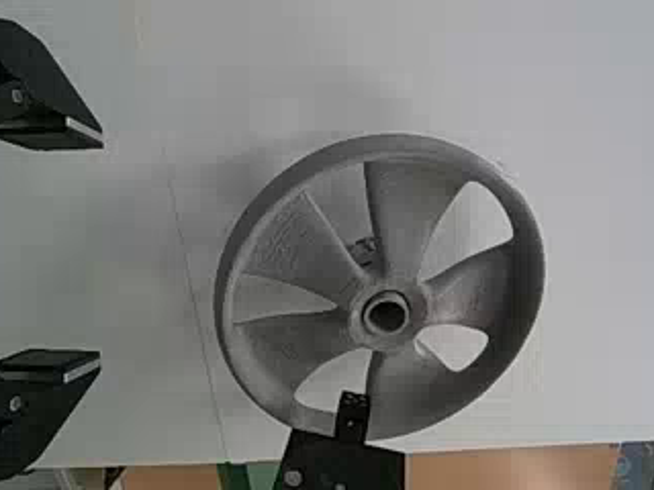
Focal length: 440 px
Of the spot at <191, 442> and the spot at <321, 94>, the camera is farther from the spot at <191, 442>.
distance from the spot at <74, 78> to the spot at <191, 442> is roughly 0.46 metres
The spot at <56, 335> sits 0.49 metres from the camera.
